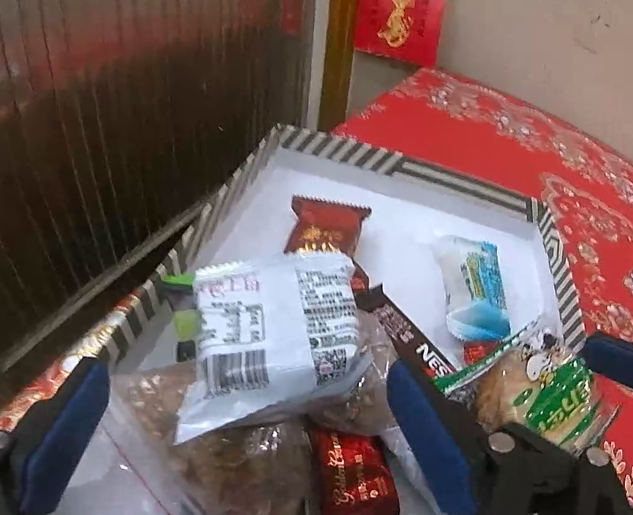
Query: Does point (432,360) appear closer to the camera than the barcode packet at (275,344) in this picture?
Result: No
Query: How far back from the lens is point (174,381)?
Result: About 120 millimetres
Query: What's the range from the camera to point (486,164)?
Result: About 376 millimetres
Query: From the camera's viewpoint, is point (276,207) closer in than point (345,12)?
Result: Yes
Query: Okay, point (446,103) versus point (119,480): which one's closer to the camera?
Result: Point (119,480)
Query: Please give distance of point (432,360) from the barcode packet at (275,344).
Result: About 83 millimetres
